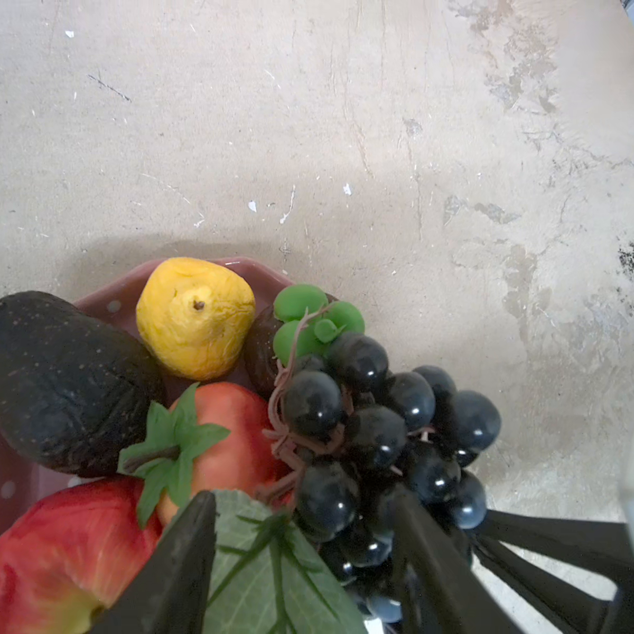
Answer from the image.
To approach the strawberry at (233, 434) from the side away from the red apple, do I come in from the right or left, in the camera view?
Right.
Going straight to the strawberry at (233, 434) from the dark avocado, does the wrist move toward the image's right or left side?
Right.
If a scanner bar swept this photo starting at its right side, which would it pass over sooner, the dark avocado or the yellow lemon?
The yellow lemon.
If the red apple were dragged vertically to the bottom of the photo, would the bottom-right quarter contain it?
No.
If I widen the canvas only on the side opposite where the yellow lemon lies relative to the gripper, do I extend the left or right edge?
Right.
